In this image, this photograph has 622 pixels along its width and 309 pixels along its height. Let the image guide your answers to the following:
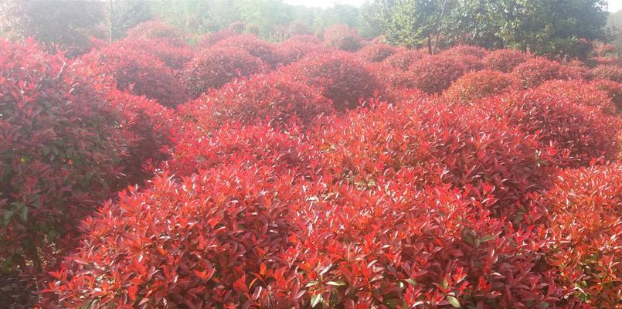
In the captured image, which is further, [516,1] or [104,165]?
[516,1]

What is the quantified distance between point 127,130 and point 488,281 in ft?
12.4

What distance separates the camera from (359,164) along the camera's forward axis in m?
3.62

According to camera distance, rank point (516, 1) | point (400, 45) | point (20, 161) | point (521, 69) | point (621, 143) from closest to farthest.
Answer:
point (20, 161), point (621, 143), point (521, 69), point (516, 1), point (400, 45)

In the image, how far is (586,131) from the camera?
4.86 meters

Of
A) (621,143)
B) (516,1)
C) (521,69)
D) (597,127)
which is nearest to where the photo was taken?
(597,127)

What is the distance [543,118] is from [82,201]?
500 centimetres

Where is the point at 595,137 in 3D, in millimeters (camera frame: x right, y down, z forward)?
(3393, -207, 4875)

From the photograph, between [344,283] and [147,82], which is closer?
[344,283]

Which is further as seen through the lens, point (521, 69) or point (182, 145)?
point (521, 69)

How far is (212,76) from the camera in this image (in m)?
8.90

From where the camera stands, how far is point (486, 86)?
24.8 feet

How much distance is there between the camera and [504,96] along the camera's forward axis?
5.23m

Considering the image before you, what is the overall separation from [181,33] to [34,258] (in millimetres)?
19352

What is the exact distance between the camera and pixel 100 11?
660 inches

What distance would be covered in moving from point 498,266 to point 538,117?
10.5 ft

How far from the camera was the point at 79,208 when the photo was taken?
11.3 feet

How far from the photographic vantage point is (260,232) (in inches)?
101

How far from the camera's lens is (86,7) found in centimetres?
1591

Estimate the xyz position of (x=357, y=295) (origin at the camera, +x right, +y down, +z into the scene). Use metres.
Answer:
(0.23, 0.69, 2.00)

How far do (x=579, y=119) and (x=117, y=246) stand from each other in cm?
514

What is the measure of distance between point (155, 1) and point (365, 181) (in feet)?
132

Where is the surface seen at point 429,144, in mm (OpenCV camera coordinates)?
(1017, -90, 3516)
